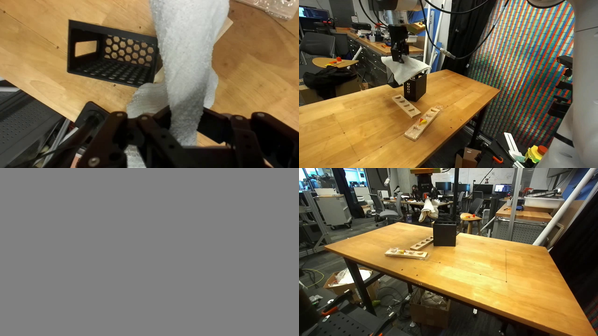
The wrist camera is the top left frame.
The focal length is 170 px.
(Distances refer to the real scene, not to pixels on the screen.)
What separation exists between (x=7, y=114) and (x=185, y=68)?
1.219 metres

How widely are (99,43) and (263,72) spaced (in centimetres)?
36.0

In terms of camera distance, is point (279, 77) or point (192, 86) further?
point (279, 77)

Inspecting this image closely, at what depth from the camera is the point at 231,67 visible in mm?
372

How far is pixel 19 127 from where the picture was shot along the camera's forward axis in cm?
99.5

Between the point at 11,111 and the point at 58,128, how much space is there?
411mm

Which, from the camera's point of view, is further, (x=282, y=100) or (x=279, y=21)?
(x=282, y=100)

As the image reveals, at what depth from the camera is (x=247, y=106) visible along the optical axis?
1.292 ft

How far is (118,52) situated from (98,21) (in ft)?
0.249

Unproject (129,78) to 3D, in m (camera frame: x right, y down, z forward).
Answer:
(-0.036, -0.010, 0.299)

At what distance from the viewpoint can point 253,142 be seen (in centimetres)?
8.6

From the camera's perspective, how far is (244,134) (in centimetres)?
9.3

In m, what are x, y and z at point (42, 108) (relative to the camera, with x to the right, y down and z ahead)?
(-0.742, 0.162, 1.181)

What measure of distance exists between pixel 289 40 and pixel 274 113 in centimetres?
16.3

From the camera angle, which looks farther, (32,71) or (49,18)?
(32,71)

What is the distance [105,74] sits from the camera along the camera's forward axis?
0.299 m

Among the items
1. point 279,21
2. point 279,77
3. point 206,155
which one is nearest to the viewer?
point 206,155

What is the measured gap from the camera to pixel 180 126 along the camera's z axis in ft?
0.347

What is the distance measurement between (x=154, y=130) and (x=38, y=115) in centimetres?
127.5

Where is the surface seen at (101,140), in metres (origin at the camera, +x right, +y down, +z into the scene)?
(-0.026, 0.030, 0.094)

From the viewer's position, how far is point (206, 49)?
0.125m

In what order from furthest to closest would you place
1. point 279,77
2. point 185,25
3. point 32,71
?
point 32,71
point 279,77
point 185,25

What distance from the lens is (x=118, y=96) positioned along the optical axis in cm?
41.4
